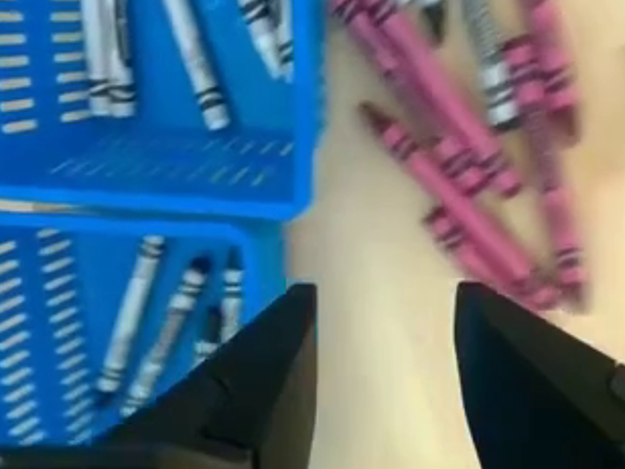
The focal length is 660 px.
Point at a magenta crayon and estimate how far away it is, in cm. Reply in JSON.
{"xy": [494, 242], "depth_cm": 21.5}
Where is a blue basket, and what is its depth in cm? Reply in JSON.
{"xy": [47, 155], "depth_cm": 22.2}
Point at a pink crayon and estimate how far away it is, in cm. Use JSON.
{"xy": [396, 25], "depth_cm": 20.7}
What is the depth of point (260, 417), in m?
0.06
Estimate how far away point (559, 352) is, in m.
0.08
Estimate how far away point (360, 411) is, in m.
0.25
